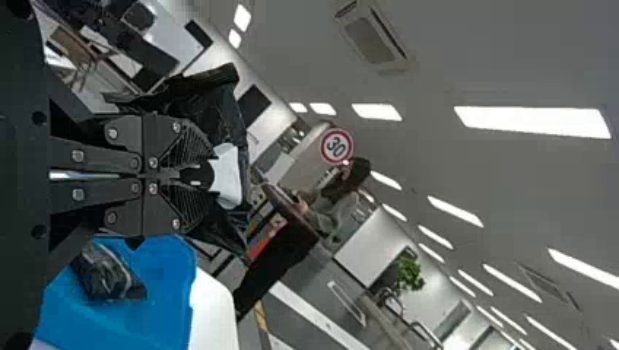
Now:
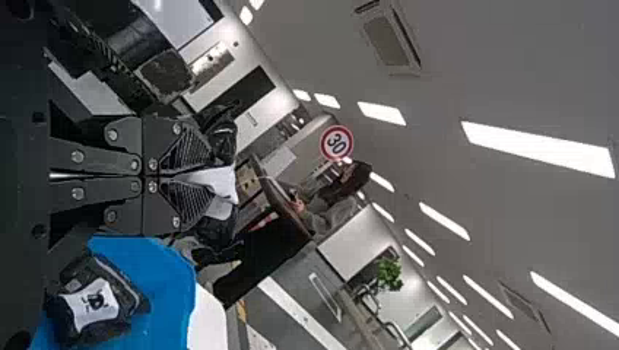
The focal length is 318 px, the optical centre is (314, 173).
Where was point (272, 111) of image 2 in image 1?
[272, 128]
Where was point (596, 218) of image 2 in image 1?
[602, 182]
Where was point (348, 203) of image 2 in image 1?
[351, 199]
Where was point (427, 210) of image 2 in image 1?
[436, 203]
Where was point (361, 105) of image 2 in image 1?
[355, 108]
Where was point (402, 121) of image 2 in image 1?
[397, 117]
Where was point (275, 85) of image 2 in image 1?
[271, 101]
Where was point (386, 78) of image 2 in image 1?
[375, 76]
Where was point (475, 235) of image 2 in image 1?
[487, 221]
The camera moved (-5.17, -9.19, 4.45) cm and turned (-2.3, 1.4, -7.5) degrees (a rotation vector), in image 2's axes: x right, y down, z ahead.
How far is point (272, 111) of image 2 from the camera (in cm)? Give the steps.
Match in image 1: (272, 128)
Lens distortion: small
With the camera's turn undone = (272, 128) rotated by (2.3, -1.4, 7.5) degrees = (271, 109)
Parallax in y = 109 - 111 = -2 px, too small to triangulate
Depth ≈ 801.8 cm
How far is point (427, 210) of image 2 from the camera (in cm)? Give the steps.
Match in image 1: (436, 203)
Lens distortion: small
With the camera's turn undone = (436, 203) rotated by (2.3, -1.4, 7.5) degrees = (423, 205)
Parallax in y = 205 - 210 = -5 px, too small to triangulate
Depth ≈ 582.1 cm
